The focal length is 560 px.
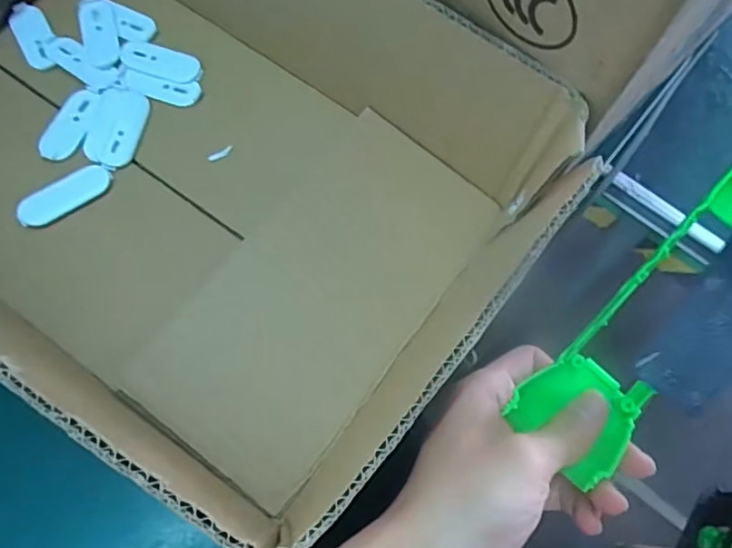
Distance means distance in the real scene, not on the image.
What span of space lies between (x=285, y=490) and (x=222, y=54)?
24.9cm

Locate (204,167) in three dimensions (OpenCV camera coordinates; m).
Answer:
(-0.091, -0.060, 0.317)

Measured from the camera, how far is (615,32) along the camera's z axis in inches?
8.22

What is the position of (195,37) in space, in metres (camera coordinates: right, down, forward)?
(-0.103, -0.144, 0.342)

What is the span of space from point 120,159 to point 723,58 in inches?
16.87

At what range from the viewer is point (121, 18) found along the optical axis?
0.346 metres

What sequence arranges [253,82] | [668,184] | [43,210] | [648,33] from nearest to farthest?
1. [648,33]
2. [43,210]
3. [253,82]
4. [668,184]

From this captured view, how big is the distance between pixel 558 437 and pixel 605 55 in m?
0.157

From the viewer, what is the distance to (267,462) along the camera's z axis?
0.840ft

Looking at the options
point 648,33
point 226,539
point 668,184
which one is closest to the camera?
point 226,539

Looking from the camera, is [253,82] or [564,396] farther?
[253,82]

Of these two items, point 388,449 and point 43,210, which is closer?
point 388,449

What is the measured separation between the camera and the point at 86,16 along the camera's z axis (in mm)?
343

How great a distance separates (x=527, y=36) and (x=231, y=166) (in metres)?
0.169

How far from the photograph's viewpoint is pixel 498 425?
249mm

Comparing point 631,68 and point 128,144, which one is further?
point 128,144

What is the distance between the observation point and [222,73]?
335 mm

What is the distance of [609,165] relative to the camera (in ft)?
1.229

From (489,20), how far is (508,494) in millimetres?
201

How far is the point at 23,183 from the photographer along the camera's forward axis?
426mm

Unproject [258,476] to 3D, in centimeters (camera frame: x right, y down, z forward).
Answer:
(-4.8, 9.1, 25.3)

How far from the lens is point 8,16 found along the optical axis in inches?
13.63

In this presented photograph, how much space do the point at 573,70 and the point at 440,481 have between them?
179 mm
